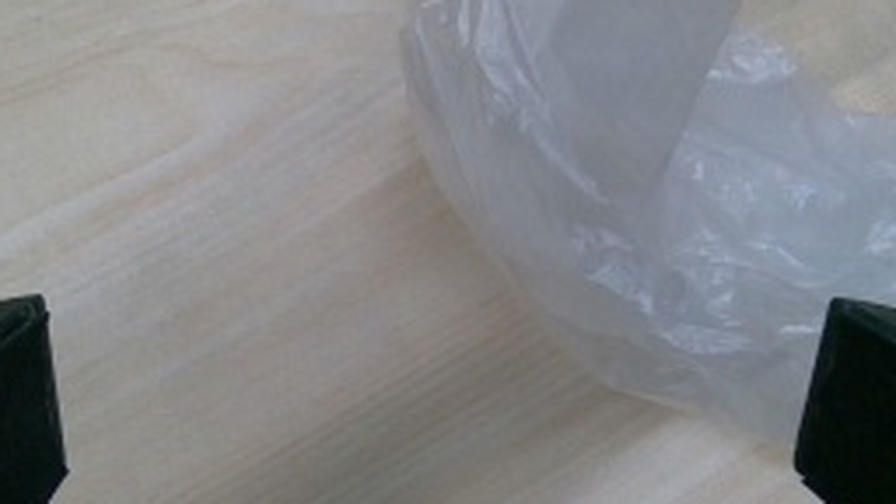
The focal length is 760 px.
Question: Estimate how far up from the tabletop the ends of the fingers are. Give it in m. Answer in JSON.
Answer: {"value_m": 0.050}

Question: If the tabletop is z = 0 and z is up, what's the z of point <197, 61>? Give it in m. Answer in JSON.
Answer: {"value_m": 0.000}

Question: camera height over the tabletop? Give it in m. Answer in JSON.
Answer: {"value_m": 0.159}

